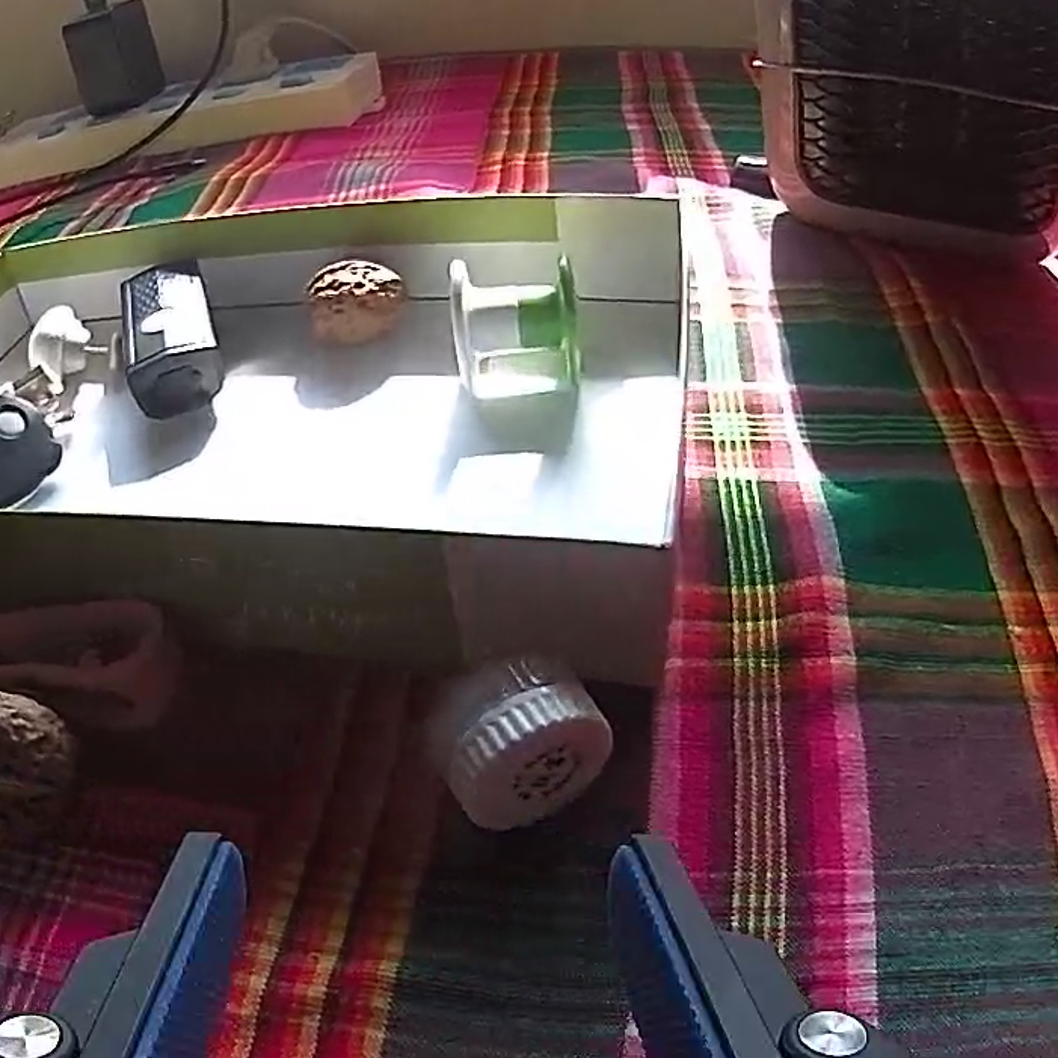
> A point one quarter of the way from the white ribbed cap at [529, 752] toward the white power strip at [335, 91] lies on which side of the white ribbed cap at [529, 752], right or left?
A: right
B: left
B
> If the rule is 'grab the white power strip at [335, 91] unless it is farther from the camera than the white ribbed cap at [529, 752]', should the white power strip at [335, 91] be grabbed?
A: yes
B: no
B
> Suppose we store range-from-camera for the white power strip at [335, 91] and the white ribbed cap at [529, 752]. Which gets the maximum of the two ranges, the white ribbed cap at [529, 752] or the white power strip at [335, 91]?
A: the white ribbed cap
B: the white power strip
B
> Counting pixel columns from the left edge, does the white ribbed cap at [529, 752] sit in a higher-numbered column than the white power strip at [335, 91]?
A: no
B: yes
B
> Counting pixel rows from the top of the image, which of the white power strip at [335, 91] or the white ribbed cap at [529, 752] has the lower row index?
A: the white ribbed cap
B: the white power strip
B
